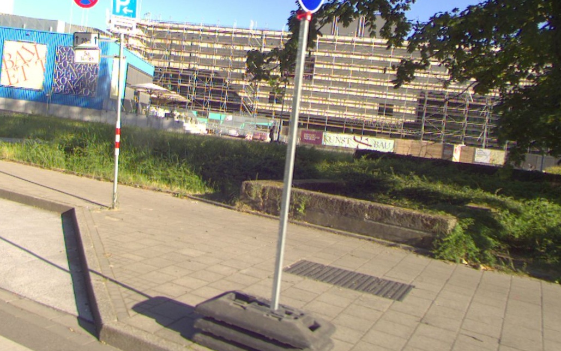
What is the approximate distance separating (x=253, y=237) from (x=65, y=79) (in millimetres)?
47715

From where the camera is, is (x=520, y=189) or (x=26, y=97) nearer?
(x=520, y=189)

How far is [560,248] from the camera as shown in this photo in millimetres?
7899

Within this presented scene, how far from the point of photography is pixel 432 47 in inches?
372

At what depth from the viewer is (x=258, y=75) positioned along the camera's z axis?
31.8 feet

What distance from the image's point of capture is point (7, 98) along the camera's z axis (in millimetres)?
49114

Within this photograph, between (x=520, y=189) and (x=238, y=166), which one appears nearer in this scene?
(x=238, y=166)

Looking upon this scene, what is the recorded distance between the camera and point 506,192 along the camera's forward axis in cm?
1371

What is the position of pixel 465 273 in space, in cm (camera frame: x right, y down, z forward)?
(214, 110, 680)

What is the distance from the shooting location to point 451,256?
7.29m

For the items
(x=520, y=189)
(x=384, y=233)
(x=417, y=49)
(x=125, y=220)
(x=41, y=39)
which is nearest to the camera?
(x=125, y=220)

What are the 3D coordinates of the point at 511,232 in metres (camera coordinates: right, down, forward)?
(3.46, 0.81, 8.82)

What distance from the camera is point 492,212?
29.8ft

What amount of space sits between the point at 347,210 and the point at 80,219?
3871 mm

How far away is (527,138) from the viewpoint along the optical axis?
27.6ft

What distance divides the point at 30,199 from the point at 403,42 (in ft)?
25.5

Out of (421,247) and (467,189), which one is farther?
(467,189)

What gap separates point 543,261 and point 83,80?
48238 millimetres

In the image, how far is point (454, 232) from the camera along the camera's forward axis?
7.52 meters

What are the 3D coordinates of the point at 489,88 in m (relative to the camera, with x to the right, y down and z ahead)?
(4.81, -1.98, 13.29)

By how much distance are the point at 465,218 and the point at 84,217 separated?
534 cm

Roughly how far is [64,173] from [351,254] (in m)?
6.96

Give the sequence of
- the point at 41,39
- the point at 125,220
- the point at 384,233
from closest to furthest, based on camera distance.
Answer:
the point at 125,220 < the point at 384,233 < the point at 41,39
